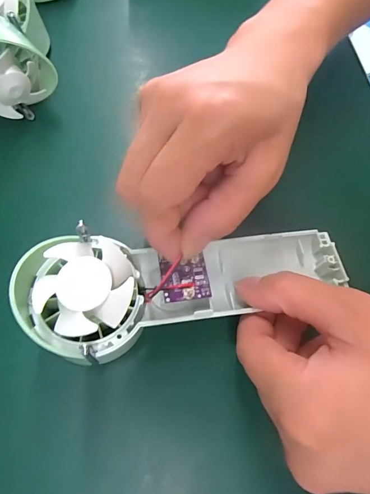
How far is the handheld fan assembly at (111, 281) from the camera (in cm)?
19.3
